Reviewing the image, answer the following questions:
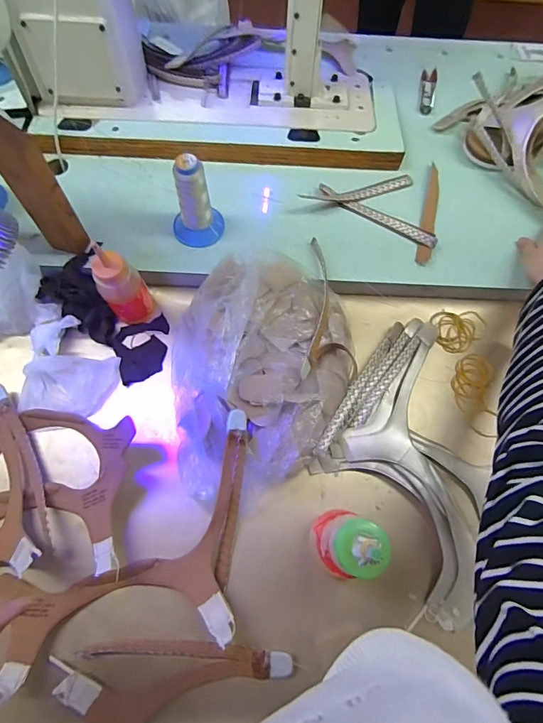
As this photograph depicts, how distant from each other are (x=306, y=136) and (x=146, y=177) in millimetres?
241

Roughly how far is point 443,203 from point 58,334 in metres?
0.56

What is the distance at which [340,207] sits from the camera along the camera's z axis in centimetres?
57.8

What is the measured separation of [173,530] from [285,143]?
1.761 feet

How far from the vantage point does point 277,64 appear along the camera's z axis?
663 millimetres

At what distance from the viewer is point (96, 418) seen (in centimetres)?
48.6

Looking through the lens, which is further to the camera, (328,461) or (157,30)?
(157,30)

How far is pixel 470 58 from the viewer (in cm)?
70.5

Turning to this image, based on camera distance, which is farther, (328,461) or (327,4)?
(327,4)

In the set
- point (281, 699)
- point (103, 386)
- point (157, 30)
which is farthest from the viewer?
point (157, 30)

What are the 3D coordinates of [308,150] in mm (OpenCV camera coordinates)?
(53, -306, 589)

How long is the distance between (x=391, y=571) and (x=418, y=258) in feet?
1.27

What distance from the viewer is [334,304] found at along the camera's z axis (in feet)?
1.71

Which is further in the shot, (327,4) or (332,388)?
(327,4)

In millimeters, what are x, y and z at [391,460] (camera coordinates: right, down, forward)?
(135, 111, 456)

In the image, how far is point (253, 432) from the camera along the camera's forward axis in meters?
0.48

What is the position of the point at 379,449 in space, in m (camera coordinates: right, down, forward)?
(0.123, 0.100, 0.461)

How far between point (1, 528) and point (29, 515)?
0.03 meters

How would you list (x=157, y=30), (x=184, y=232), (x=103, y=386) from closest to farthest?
(x=103, y=386) → (x=184, y=232) → (x=157, y=30)

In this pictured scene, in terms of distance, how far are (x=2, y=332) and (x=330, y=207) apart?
1.525 ft

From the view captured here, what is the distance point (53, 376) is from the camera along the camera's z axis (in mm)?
498

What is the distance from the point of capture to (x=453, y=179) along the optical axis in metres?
0.60

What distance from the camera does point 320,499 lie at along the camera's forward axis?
1.519ft
